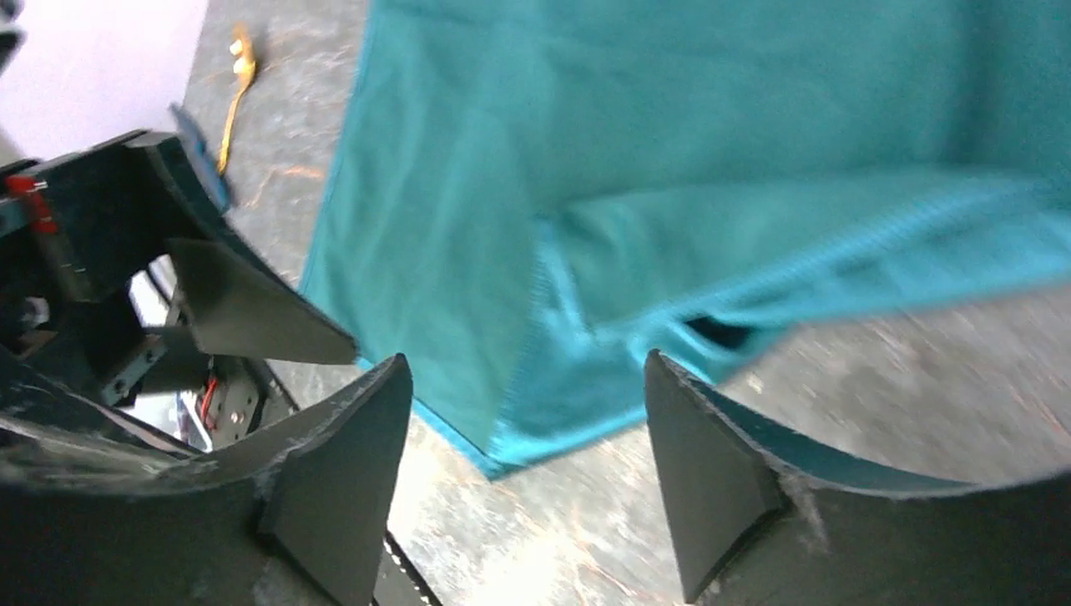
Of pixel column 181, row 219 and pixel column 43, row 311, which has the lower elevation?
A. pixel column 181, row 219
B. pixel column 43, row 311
A
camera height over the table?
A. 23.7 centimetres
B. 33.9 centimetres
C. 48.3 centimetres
A
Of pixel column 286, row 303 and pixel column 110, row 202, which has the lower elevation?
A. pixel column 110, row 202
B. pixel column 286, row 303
B
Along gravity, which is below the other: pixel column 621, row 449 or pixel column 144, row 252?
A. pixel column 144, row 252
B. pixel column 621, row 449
B
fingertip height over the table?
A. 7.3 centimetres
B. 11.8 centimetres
B
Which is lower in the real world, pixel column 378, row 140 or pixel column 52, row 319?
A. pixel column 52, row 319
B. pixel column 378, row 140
B
